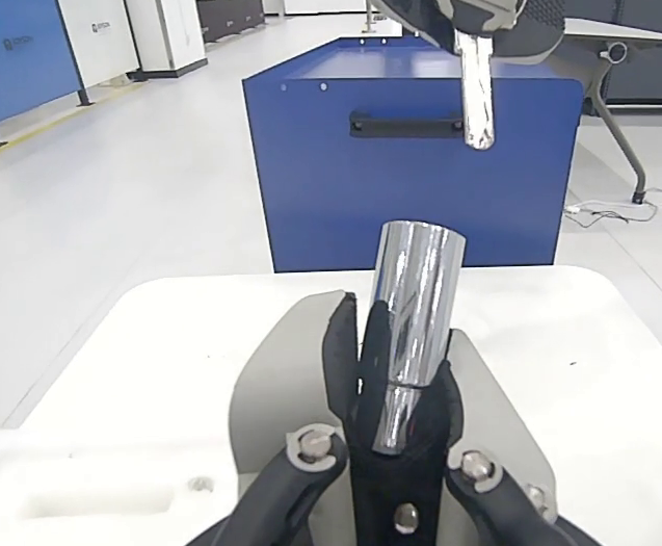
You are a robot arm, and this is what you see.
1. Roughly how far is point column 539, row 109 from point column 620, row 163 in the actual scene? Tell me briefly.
Around 284.5 cm.
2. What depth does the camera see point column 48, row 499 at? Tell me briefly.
Depth: 33.0 cm.
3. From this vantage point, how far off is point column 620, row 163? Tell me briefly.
293.5 cm or so.
